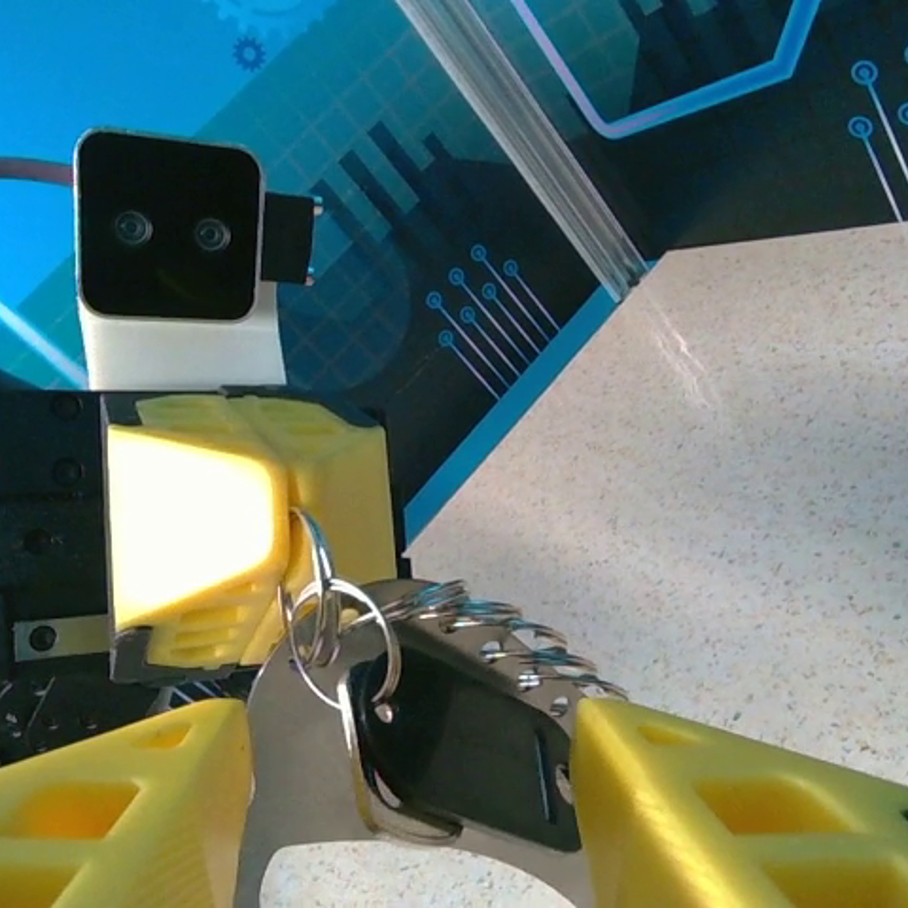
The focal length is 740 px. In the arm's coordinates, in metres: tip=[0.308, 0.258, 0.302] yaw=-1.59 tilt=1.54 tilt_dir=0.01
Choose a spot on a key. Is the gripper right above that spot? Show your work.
Key: pixel (462, 746)
Going straight down, the gripper lands at: (479, 796)
Gap right in the image ≈ 0.000 m
Gap up in the image ≈ 0.006 m
Image right, in the arm's axes = (cos(yaw), sin(yaw)) = (cos(-1.59), sin(-1.59)) = (-0.019, -1.000)
Image up, in the arm's axes = (-sin(yaw), cos(yaw)) = (1.000, -0.019)
Move = gap right · image right + gap up · image up = 0.000 · (-0.019, -1.000) + 0.006 · (1.000, -0.019) = (0.006, 0.000) m
New position = tip + move = (0.308, 0.258) + (0.006, 0.000) = (0.314, 0.258) m
Length of the move = √(0.006² + 0.000²) = 0.006 m
Lined up (within 0.02 m)? 0.006 < 0.02, so yes
